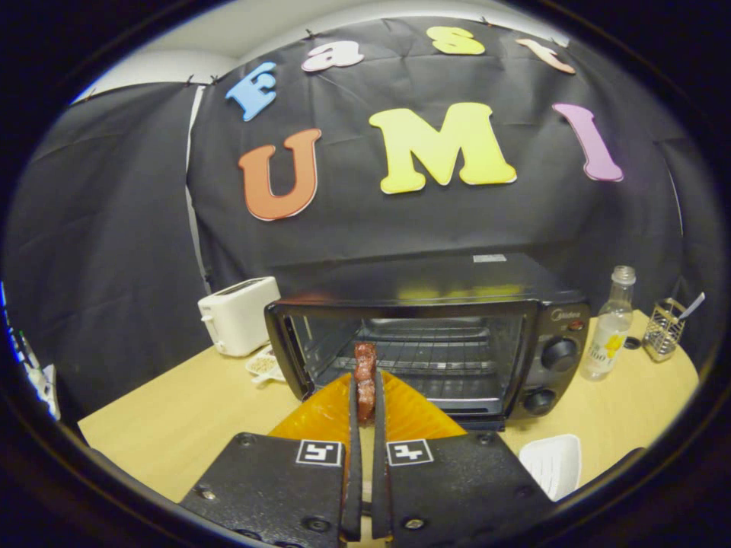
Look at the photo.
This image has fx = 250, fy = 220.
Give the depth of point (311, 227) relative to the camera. about 71.7 cm
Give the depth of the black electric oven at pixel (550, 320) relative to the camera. about 16.8 cm
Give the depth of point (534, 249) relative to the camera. about 54.4 cm
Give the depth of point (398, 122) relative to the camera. about 58.3 cm
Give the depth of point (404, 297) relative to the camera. about 24.1 cm
